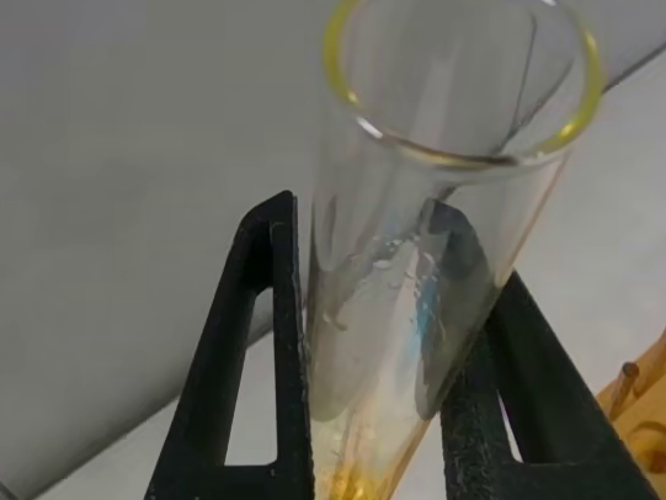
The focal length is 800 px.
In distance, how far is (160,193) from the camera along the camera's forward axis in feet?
1.205

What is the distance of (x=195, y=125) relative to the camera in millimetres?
356

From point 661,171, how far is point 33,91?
1.345ft

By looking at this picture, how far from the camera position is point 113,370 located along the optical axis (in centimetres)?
41.7

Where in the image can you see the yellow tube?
(421, 177)

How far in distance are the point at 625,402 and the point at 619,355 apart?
0.094 m

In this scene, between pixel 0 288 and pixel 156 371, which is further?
pixel 156 371

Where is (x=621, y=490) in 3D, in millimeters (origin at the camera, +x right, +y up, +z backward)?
(28, -23, -78)

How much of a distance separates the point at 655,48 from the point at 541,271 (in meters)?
0.233

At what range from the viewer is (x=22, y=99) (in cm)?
29.2

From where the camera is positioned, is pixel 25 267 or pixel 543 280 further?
pixel 543 280

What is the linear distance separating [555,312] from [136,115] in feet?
0.902

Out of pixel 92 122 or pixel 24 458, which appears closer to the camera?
pixel 92 122

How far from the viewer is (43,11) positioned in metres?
0.276

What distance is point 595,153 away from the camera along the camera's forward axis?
1.809ft

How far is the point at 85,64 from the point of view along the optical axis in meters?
0.301

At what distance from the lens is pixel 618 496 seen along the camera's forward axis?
0.253 feet

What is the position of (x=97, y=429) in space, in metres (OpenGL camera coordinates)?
(-0.130, -0.099, -0.433)
